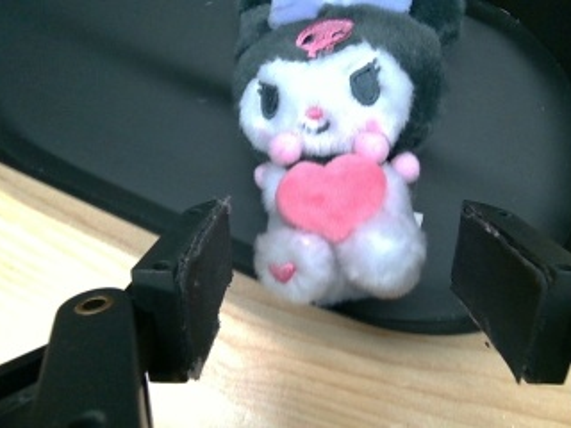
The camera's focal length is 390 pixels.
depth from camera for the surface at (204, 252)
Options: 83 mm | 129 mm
83 mm
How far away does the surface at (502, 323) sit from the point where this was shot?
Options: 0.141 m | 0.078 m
0.078 m
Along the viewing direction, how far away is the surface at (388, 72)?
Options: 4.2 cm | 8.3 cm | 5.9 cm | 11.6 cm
11.6 cm
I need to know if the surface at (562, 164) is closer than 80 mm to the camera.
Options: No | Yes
No
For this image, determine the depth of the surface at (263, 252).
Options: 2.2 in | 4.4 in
4.4 in
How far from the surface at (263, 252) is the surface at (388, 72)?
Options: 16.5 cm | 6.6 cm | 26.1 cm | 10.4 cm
6.6 cm
